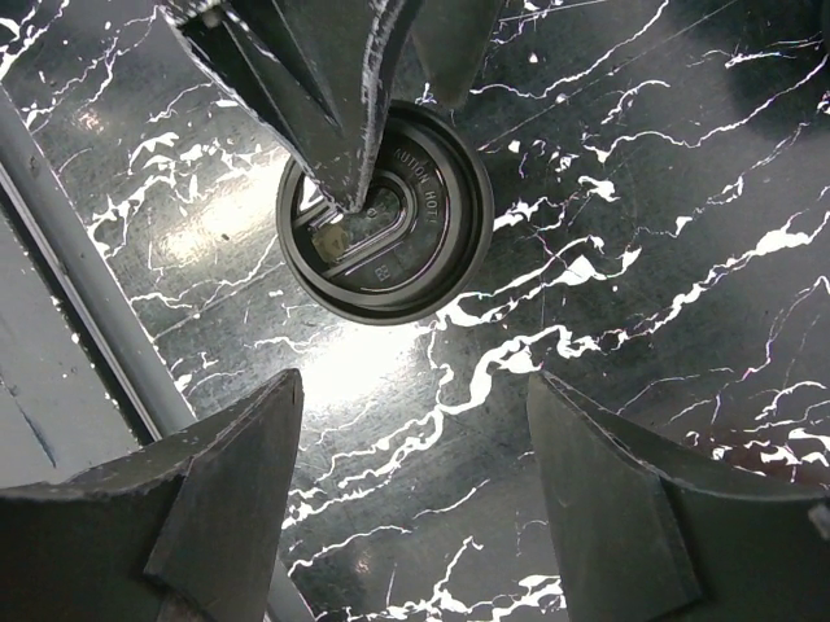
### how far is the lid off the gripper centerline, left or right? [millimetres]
12 millimetres to the left

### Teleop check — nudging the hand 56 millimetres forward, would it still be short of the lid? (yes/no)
yes

